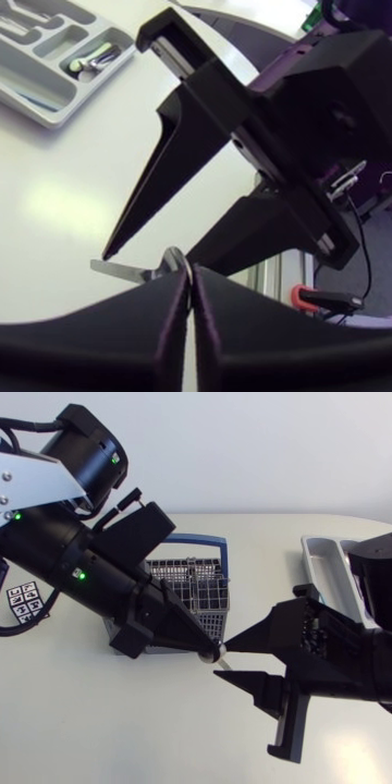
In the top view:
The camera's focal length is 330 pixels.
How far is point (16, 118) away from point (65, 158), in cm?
9.4 cm
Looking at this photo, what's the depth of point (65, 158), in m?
0.389 m
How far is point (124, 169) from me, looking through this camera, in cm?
42.2 cm
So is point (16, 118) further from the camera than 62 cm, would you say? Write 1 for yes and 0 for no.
0
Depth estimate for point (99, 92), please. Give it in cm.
48.1 cm
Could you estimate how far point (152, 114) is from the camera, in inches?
19.8 in
